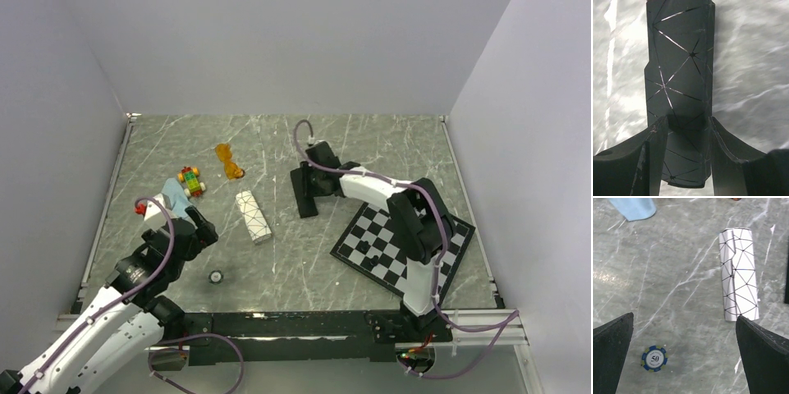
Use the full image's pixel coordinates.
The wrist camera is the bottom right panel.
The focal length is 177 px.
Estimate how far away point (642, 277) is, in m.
0.272
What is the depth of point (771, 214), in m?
0.386
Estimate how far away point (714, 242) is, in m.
0.325
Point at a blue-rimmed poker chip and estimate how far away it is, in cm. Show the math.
Position in the image: (654, 358)
Opposite edges: (641, 358), (667, 358)
Size in pixels = 667 - 641 = 26 px
Actual size ≈ 4.0 cm
Depth = focal length · actual size / size in pixels = 177 · 4.0 / 26 = 27.2 cm
